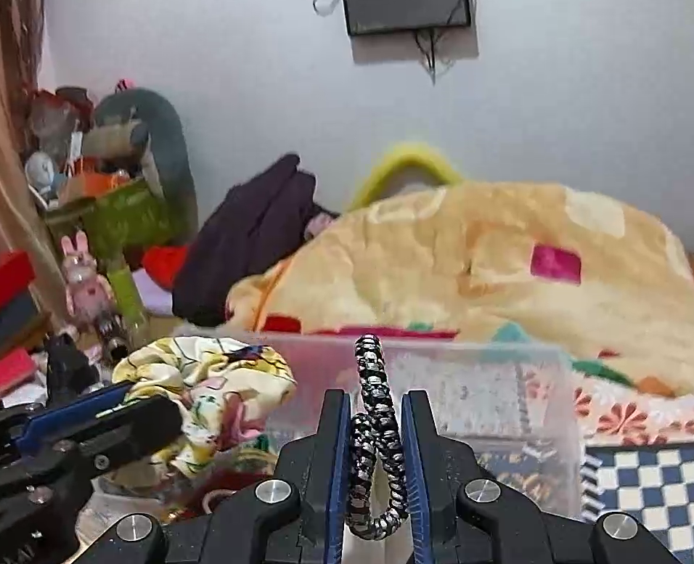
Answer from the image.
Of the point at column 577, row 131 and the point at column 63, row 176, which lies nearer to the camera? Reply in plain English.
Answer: It's the point at column 577, row 131.
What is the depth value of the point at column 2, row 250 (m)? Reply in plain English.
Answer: It's 1.42 metres away.
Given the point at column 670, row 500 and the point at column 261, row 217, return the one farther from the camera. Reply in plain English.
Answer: It's the point at column 261, row 217.
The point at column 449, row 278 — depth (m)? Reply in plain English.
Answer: 0.70 metres or so.
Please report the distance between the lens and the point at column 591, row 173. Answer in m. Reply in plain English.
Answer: Around 1.35 metres.
